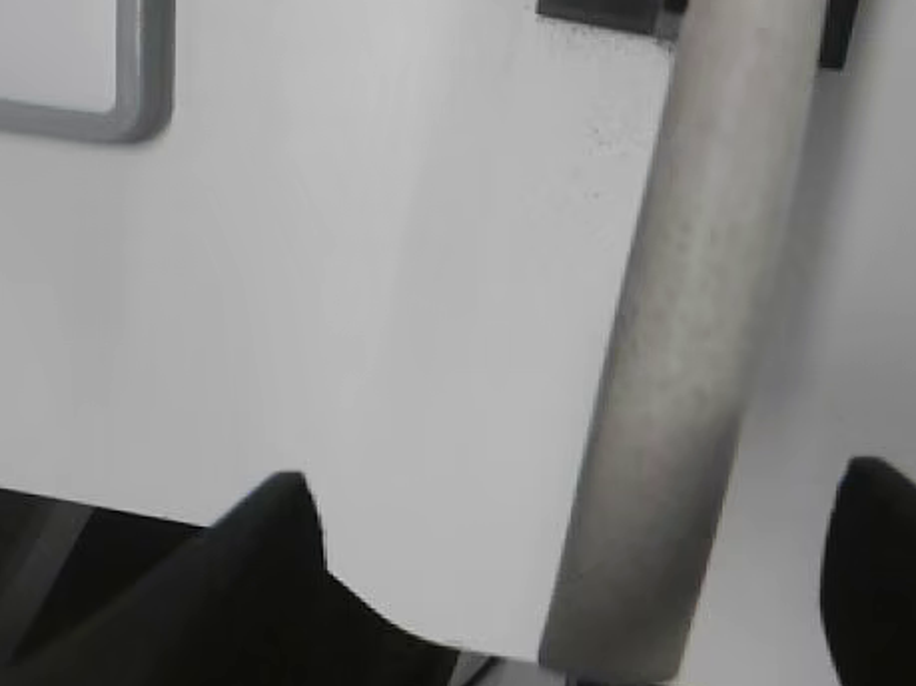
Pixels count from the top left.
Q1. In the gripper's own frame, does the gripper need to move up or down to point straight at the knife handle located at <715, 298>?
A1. up

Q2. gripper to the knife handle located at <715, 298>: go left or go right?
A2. right

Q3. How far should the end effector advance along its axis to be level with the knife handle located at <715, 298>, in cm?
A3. 1 centimeter

